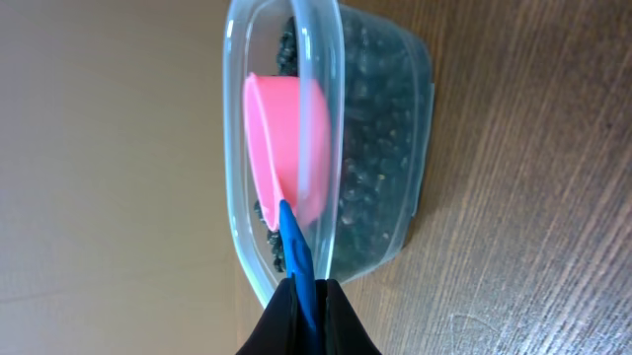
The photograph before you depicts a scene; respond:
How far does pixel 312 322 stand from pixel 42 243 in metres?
0.511

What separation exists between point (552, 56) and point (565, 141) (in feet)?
0.095

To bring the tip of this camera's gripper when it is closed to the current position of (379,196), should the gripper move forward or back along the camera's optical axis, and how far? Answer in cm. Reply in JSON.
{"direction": "forward", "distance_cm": 5.1}

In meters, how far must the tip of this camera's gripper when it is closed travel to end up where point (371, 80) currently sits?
0.085

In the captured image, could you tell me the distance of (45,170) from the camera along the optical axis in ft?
1.324

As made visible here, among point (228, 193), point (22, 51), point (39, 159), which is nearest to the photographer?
point (228, 193)

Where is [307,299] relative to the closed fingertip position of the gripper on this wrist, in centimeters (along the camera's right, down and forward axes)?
(-0.1, -0.5, -1.7)

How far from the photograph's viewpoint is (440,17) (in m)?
0.144

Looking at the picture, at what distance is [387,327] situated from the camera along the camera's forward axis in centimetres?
20.0

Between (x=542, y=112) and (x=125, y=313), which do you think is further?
(x=125, y=313)

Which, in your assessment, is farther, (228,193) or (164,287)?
(164,287)

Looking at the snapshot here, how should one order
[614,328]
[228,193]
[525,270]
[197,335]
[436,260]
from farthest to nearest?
[197,335] → [228,193] → [436,260] → [525,270] → [614,328]

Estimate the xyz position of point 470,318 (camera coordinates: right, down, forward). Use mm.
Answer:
(72, 65, 145)

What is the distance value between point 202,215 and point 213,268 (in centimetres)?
10.6

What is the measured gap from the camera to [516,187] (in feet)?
0.398

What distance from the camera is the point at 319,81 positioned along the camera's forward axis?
10.2cm

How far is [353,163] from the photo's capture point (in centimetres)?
13.3

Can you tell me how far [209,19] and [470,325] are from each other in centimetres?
45.7

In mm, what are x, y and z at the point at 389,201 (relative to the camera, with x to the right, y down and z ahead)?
(36, 12, 150)

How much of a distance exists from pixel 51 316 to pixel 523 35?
628 millimetres

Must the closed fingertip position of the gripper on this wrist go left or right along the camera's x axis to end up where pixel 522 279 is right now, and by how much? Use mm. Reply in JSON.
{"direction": "right", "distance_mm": 81}

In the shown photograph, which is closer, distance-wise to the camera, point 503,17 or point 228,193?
point 503,17

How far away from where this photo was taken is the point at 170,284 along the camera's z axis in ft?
1.745

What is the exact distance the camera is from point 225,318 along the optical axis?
603 mm

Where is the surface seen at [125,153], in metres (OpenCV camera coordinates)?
(-0.258, -0.033, 0.439)

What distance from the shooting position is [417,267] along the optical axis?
6.79 inches

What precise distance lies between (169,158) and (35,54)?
0.617 ft
